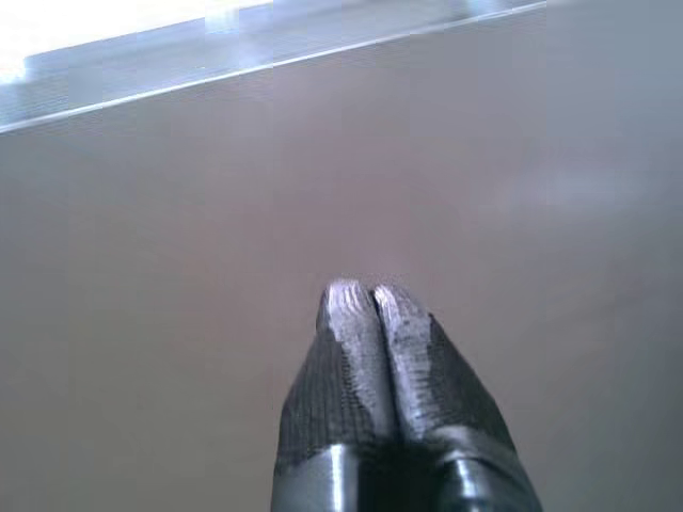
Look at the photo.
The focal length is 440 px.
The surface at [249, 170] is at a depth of 0.264 m.
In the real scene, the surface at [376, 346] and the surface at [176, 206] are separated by 0.215 m, point to point.
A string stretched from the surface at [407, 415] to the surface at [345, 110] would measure 0.243 m.
